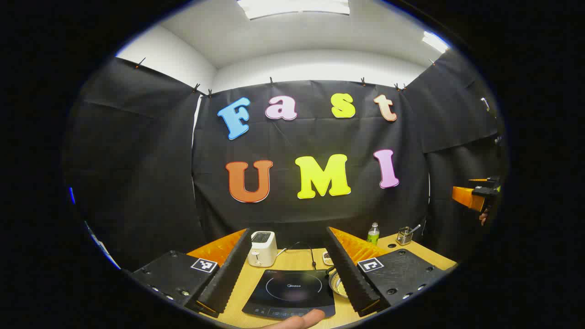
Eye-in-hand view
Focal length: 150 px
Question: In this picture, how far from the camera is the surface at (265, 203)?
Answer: 0.880 metres

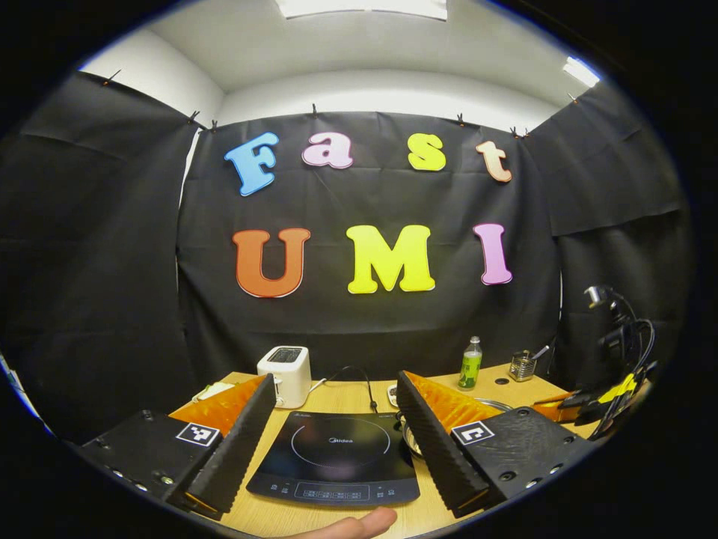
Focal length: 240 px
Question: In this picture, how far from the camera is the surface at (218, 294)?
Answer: 0.834 metres

